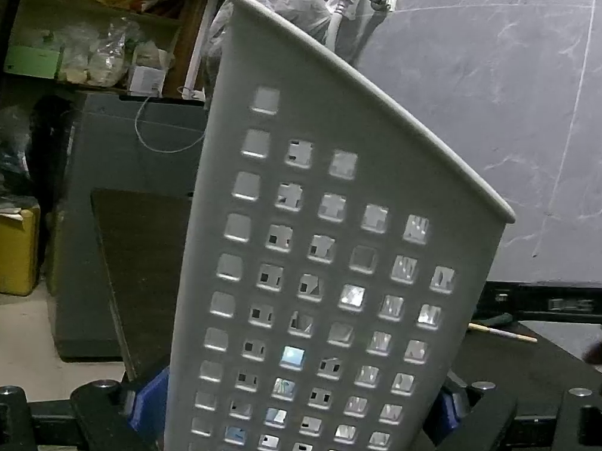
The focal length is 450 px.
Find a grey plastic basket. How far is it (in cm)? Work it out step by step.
Location: (344, 240)
Endpoints: (187, 234), (481, 286)
Size in the image = √((481 − 187)² + (286 − 234)²) = 299 px
True size ≈ 7.0 cm
Distance = focal length × true size / size in the image = 450 × 7.0 / 299 = 10.5 cm
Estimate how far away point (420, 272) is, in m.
0.10
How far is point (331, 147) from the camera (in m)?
0.09
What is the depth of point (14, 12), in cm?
138.3
